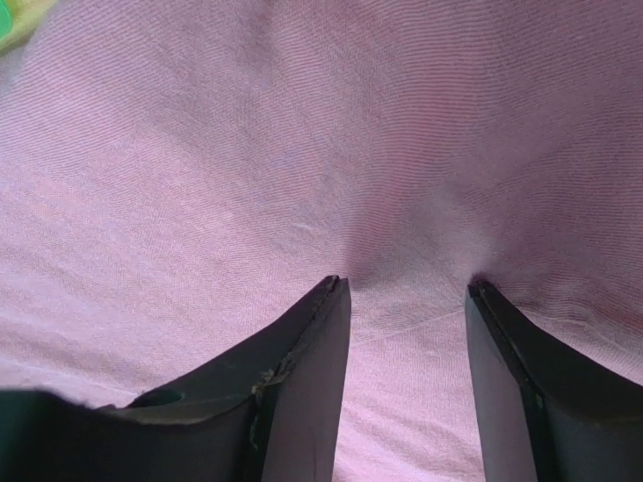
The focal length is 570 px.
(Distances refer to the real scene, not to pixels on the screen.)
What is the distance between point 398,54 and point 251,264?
8.1cm

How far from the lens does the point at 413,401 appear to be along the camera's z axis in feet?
0.60

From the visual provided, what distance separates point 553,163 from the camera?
11.3 centimetres

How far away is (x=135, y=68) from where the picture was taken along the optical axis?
0.453 ft

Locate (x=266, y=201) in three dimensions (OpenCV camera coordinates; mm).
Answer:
(-14, -10, 151)

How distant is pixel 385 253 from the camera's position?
146 mm

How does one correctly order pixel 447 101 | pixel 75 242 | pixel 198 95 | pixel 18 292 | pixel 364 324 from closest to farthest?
pixel 447 101, pixel 198 95, pixel 364 324, pixel 75 242, pixel 18 292

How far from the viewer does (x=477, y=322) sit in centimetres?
11.8

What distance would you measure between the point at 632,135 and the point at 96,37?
0.12m

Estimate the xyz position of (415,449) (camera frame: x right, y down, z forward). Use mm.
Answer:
(34, 75, 201)

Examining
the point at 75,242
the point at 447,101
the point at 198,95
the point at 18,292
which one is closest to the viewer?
the point at 447,101

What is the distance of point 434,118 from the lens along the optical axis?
0.12 m

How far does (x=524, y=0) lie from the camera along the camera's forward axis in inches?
3.71

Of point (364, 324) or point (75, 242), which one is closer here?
point (364, 324)

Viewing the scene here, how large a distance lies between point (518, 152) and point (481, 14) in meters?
0.03

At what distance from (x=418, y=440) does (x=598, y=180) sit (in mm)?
122

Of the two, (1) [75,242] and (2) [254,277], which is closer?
(2) [254,277]

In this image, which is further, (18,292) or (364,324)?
(18,292)

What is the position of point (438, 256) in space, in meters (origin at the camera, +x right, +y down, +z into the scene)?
(0.030, 0.004, 0.141)

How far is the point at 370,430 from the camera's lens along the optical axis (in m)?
0.20

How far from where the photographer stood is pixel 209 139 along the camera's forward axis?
0.14 m

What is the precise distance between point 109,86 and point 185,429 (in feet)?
0.38

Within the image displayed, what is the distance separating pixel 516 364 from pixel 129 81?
0.11m
